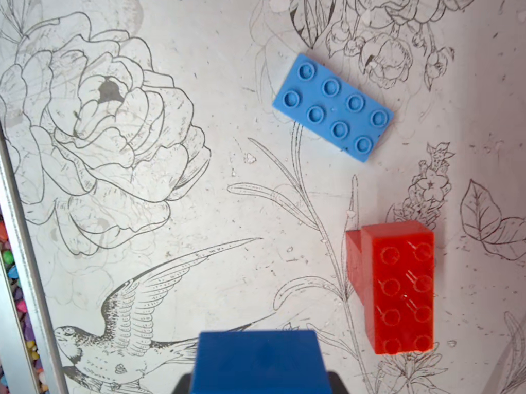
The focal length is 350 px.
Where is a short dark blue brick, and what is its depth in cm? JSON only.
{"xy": [257, 376], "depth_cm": 8.1}
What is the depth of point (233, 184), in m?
0.23
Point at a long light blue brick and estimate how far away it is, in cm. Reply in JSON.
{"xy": [333, 107], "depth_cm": 19.8}
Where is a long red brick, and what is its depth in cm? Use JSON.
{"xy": [401, 289], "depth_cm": 17.9}
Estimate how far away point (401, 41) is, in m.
0.21
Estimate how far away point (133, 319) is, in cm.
24.9
